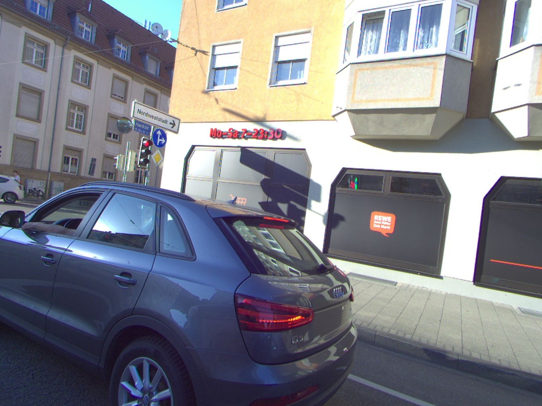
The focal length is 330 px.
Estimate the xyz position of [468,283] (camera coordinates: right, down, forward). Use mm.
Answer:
(4588, 1818, 7937)

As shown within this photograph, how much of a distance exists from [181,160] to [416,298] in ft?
29.0

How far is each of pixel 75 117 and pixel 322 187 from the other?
24.1 metres

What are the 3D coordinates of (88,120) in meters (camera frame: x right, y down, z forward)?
(-14.71, -6.37, 26.47)

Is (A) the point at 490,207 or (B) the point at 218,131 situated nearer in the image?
(A) the point at 490,207

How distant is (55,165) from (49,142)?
1.69 meters

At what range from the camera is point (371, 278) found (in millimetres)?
8655

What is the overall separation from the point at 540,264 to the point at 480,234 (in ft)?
4.04

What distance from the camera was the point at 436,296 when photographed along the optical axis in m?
7.55

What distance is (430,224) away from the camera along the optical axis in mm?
8457

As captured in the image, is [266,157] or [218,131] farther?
[218,131]

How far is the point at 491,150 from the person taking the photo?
7940 mm

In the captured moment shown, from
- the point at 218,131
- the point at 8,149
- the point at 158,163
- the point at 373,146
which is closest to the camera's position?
the point at 373,146

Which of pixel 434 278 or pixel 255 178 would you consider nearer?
pixel 434 278

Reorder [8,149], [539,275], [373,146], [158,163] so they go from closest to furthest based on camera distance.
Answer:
[539,275] < [373,146] < [158,163] < [8,149]

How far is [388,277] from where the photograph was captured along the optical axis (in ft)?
28.7

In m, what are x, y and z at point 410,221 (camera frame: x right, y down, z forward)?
(3.54, 0.45, 8.66)

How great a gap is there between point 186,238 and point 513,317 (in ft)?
21.8

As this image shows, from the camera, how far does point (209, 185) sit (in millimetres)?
11611

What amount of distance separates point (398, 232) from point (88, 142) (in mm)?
25970

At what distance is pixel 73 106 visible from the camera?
2560cm

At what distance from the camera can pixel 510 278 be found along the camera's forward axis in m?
7.64

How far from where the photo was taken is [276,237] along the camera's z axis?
262cm
